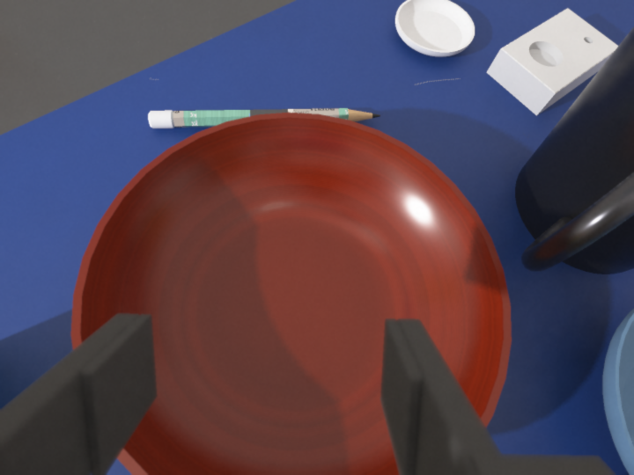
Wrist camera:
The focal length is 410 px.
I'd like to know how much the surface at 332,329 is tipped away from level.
0 degrees
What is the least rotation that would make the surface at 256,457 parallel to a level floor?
40 degrees
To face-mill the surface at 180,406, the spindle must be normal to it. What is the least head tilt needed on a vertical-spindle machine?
38 degrees
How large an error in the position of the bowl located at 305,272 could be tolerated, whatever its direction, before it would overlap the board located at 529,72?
0.110 m
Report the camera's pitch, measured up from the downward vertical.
25 degrees
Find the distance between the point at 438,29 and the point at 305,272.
0.194 m
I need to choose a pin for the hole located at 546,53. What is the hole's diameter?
0.021 m
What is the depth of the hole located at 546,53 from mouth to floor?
0.006 m
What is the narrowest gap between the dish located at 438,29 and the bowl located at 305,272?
0.101 m
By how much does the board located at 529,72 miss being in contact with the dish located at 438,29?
0.019 m
